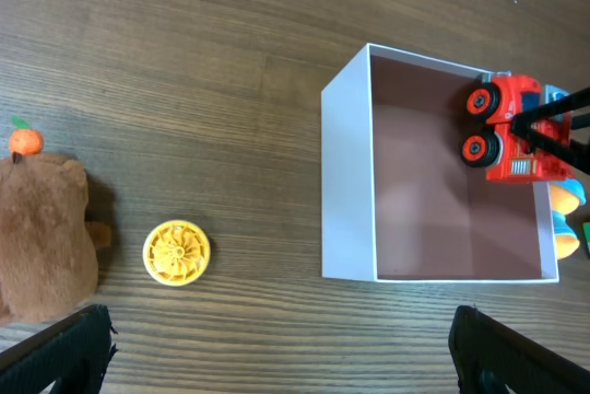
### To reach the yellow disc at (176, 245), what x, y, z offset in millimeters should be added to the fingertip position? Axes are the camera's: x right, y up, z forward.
(-82, -3, 180)

